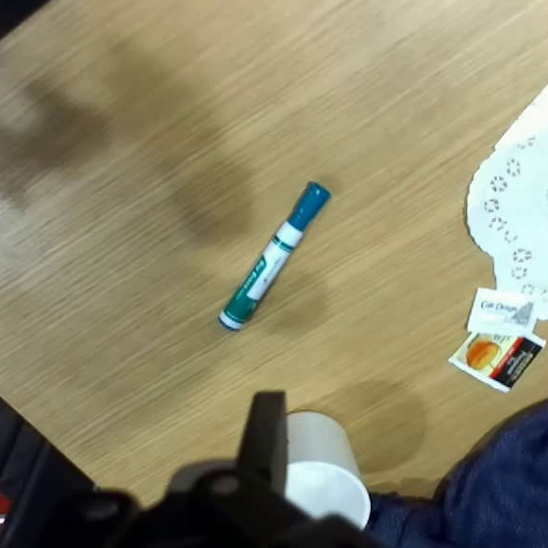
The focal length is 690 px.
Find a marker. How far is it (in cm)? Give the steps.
Pixel: (254, 286)
Opposite edges: (226, 328), (322, 186)
Span in pixels = √((322 − 226)² + (328 − 186)²) = 171 px
Actual span ≈ 12.9 cm
Distance from the camera = focal length × actual span ÷ span in pixels = 690 × 12.9 ÷ 171 = 52.1 cm
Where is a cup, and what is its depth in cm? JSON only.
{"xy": [324, 489], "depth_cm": 53.2}
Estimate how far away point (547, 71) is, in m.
0.483
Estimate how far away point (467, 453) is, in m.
0.630
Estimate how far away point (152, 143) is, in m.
0.479
